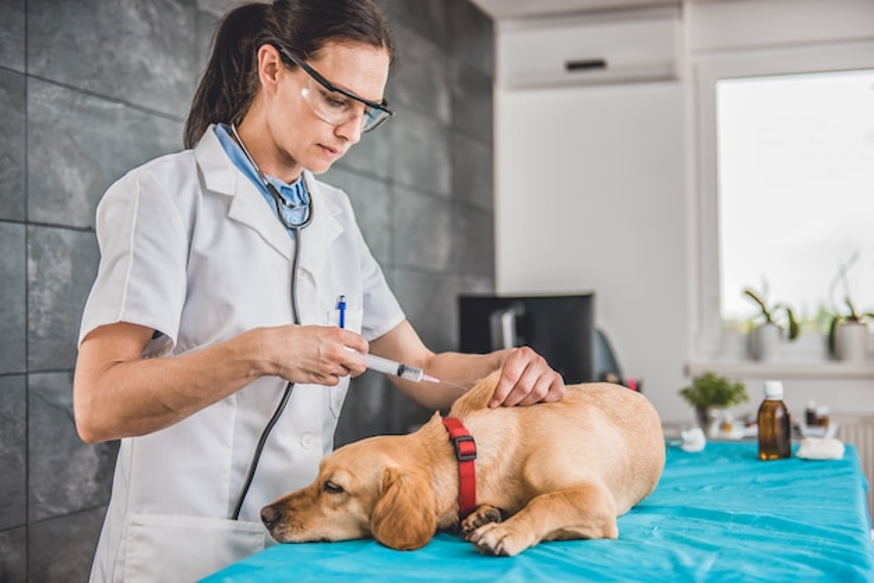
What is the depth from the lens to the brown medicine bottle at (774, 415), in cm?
204.9
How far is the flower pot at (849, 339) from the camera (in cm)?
449.2
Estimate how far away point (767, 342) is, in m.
4.625
